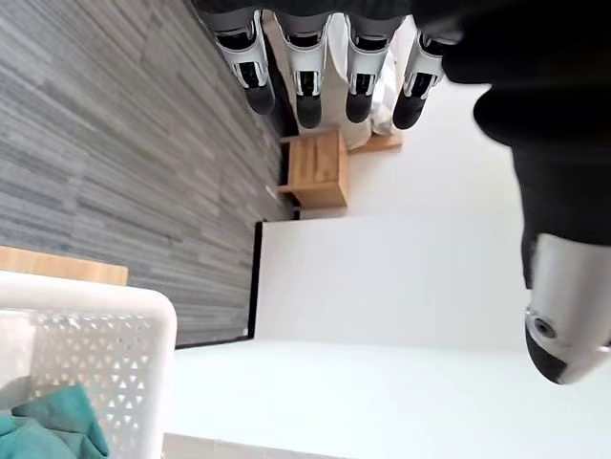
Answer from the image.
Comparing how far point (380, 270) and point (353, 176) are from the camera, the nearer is point (380, 270).
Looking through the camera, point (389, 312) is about 1.3 m away.
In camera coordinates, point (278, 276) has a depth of 1.5 m.
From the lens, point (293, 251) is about 1.5 m away.
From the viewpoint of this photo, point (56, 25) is 0.7 m away.
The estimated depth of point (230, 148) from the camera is 1.5 m.
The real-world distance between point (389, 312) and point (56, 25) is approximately 1.4 m.
